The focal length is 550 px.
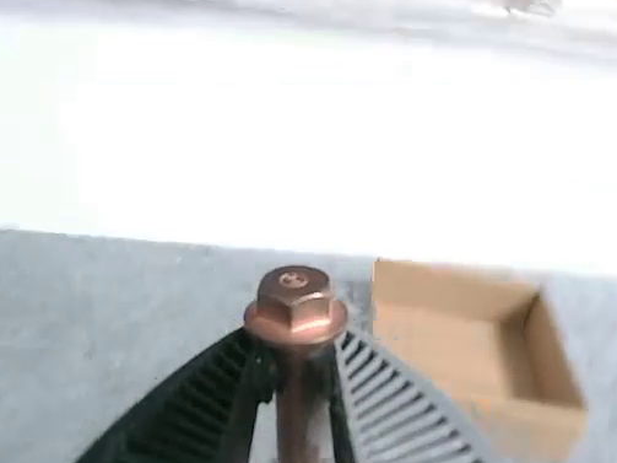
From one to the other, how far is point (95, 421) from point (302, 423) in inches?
11.97

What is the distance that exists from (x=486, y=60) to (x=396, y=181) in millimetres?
132

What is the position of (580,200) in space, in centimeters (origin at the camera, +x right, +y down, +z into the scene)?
(26.9, -3.0, 54.7)

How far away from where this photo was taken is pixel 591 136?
51.0 centimetres

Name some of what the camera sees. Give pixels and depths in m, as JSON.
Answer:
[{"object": "bolt", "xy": [296, 305], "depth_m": 0.112}]

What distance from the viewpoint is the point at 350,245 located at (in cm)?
57.3

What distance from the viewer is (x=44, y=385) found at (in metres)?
0.40

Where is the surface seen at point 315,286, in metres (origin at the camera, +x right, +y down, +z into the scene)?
(0.002, 0.012, 0.116)

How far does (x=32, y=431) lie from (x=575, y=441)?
1.198 feet

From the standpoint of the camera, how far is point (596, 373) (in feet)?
1.58

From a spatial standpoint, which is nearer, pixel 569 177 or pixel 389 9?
pixel 389 9

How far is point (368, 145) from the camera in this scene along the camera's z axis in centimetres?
51.3

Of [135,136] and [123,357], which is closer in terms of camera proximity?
[123,357]

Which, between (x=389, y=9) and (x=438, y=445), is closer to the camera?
(x=438, y=445)

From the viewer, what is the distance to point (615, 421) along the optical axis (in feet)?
1.44

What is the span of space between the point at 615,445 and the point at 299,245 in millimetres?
323

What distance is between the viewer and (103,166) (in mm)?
518

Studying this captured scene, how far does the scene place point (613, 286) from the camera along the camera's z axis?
0.59m
